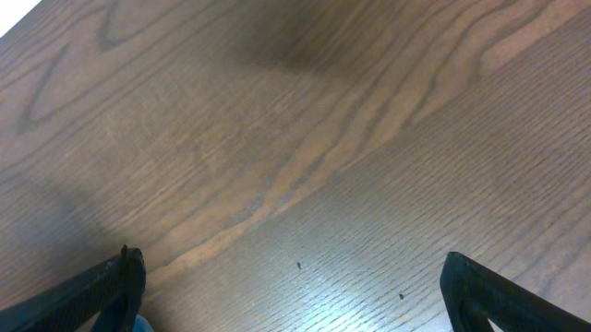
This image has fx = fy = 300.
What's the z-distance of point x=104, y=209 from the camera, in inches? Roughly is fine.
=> 13
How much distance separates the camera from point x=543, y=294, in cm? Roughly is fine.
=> 24
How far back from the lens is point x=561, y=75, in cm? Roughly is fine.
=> 24
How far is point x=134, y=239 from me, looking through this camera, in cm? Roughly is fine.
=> 31
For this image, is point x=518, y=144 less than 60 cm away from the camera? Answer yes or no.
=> yes
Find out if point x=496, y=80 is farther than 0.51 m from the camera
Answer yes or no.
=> no
